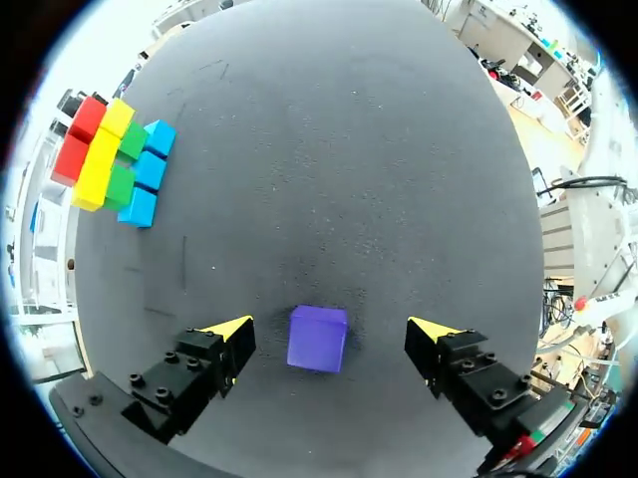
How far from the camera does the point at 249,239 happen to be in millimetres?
138

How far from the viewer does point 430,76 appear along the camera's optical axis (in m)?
0.15

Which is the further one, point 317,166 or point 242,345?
point 317,166

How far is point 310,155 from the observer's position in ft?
0.47

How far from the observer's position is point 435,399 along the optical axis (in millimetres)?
116

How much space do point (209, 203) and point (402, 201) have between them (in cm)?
14.3

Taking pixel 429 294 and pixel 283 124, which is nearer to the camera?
pixel 429 294

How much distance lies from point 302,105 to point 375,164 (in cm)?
8.3

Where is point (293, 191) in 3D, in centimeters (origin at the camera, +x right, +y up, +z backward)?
(-2.4, 3.6, -14.0)

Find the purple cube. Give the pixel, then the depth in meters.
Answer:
(317, 340), 0.099 meters

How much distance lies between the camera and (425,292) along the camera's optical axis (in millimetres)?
128

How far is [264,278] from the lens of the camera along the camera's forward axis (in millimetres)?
134

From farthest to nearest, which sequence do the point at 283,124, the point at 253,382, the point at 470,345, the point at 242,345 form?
the point at 283,124 → the point at 253,382 → the point at 242,345 → the point at 470,345

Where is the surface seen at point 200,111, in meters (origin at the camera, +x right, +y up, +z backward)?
(-0.134, 0.139, -0.157)

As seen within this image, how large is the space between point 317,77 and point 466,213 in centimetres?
17.9

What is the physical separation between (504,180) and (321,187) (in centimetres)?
16.5

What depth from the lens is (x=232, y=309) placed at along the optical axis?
133 mm

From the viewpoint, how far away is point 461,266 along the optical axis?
12.8 cm
